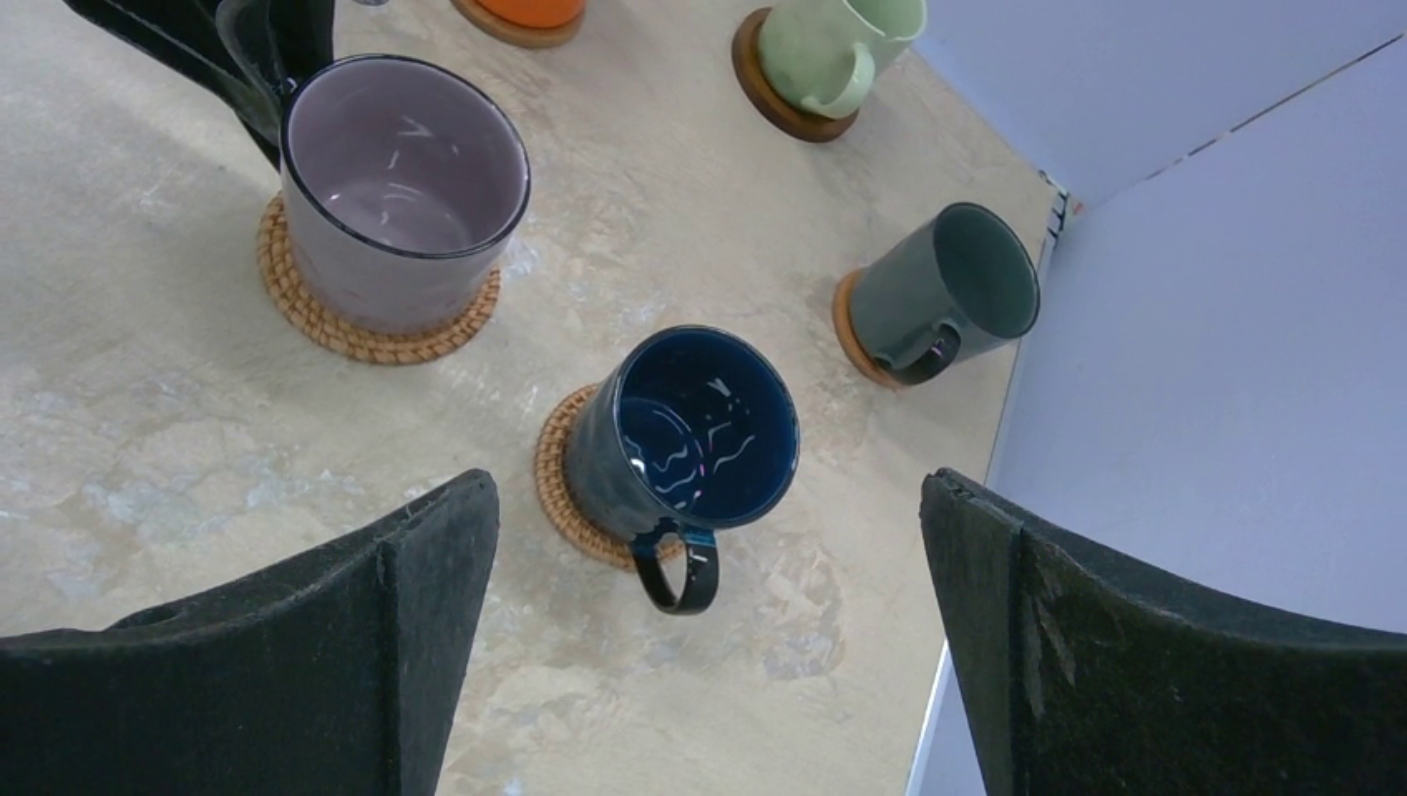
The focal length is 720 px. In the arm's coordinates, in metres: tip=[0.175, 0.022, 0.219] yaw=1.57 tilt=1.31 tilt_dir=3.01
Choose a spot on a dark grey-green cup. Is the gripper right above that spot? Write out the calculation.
Dark grey-green cup: pixel (944, 297)
Where the gripper would land: (499, 598)
Error right in the image ≈ 0.211 m
Error up in the image ≈ 0.168 m
Image right, in the arm's axes = (cos(yaw), sin(yaw)) = (cos(1.57), sin(1.57)) = (0.001, 1.000)
Image up, in the arm's axes = (-sin(yaw), cos(yaw)) = (-1.000, 0.001)
Move = error right × image right + error up × image up = 0.211 × (0.001, 1.000) + 0.168 × (-1.000, 0.001) = (-0.168, 0.211) m
New position = tip + move = (0.175, 0.022) + (-0.168, 0.211) = (0.007, 0.233) m
Length of the move = √((-0.168)² + 0.211²) = 0.270 m
Lined up (within 0.02 m)? 0.270 ≥ 0.02, so no
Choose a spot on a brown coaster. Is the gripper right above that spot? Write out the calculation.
Brown coaster: pixel (384, 349)
Where the gripper would land: (499, 598)
Error right in the image ≈ -0.067 m
Error up in the image ≈ 0.106 m
Image right, in the arm's axes = (cos(yaw), sin(yaw)) = (cos(1.57), sin(1.57)) = (0.001, 1.000)
Image up, in the arm's axes = (-sin(yaw), cos(yaw)) = (-1.000, 0.001)
Move = error right × image right + error up × image up = -0.067 × (0.001, 1.000) + 0.106 × (-1.000, 0.001) = (-0.106, -0.067) m
New position = tip + move = (0.175, 0.022) + (-0.106, -0.067) = (0.069, -0.045) m
Length of the move = √((-0.106)² + (-0.067)²) = 0.125 m
Lined up (within 0.02 m)? 0.125 ≥ 0.02, so no
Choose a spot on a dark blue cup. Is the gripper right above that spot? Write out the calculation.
Dark blue cup: pixel (686, 431)
Where the gripper would land: (499, 598)
Error right in the image ≈ 0.084 m
Error up in the image ≈ 0.089 m
Image right, in the arm's axes = (cos(yaw), sin(yaw)) = (cos(1.57), sin(1.57)) = (0.001, 1.000)
Image up, in the arm's axes = (-sin(yaw), cos(yaw)) = (-1.000, 0.001)
Move = error right × image right + error up × image up = 0.084 × (0.001, 1.000) + 0.089 × (-1.000, 0.001) = (-0.089, 0.084) m
New position = tip + move = (0.175, 0.022) + (-0.089, 0.084) = (0.086, 0.106) m
Length of the move = √((-0.089)² + 0.084²) = 0.122 m
Lined up (within 0.02 m)? 0.122 ≥ 0.02, so no
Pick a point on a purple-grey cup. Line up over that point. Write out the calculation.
Purple-grey cup: pixel (407, 181)
Where the gripper would land: (499, 598)
Error right in the image ≈ -0.071 m
Error up in the image ≈ 0.179 m
Image right, in the arm's axes = (cos(yaw), sin(yaw)) = (cos(1.57), sin(1.57)) = (0.001, 1.000)
Image up, in the arm's axes = (-sin(yaw), cos(yaw)) = (-1.000, 0.001)
Move = error right × image right + error up × image up = -0.071 × (0.001, 1.000) + 0.179 × (-1.000, 0.001) = (-0.179, -0.071) m
New position = tip + move = (0.175, 0.022) + (-0.179, -0.071) = (-0.004, -0.049) m
Length of the move = √((-0.179)² + (-0.071)²) = 0.193 m
Lined up before moving (within 0.02 m)? 0.193 ≥ 0.02, so no
